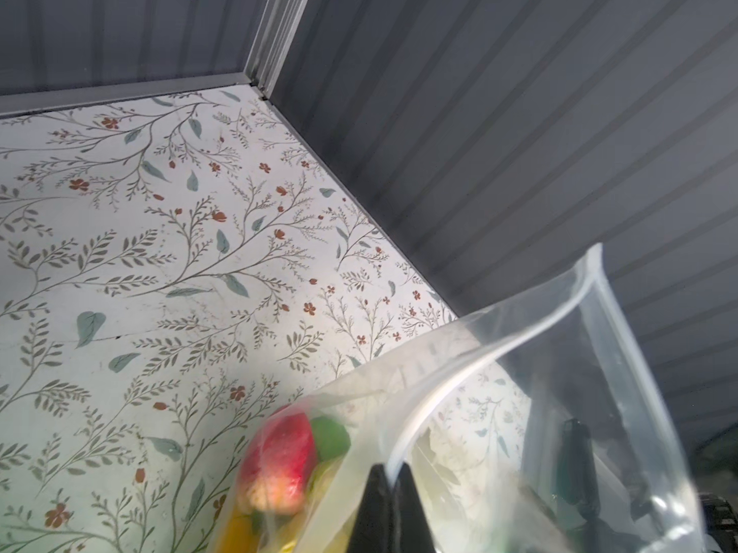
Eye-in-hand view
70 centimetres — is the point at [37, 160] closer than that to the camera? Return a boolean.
true
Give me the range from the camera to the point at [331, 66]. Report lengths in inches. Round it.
Roughly 22 inches from the viewpoint.
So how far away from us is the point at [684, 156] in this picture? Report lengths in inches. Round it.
Its depth is about 16 inches.
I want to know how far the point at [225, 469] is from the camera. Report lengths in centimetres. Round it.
About 30 centimetres from the camera.
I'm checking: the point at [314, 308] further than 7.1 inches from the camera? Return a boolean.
true
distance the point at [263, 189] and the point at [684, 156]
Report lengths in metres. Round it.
My estimate is 0.53 metres.
